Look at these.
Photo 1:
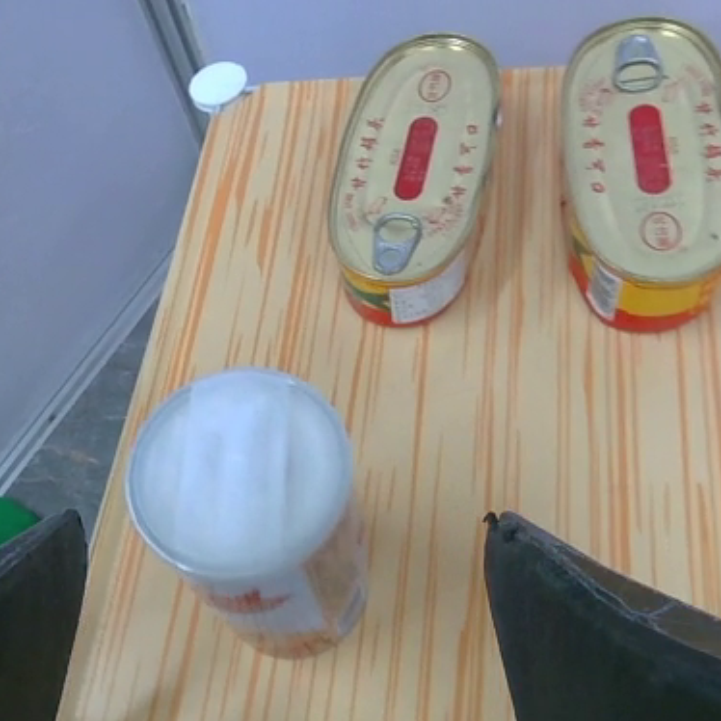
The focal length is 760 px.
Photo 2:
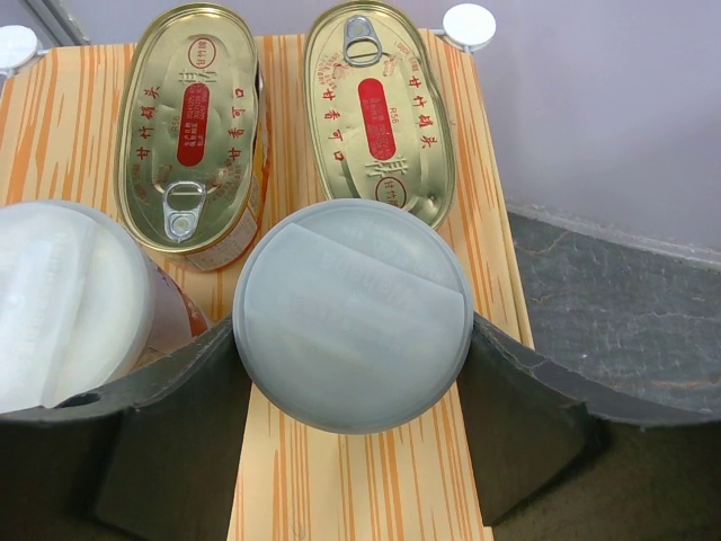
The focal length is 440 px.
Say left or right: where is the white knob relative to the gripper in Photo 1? left
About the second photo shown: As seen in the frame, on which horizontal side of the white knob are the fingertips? right
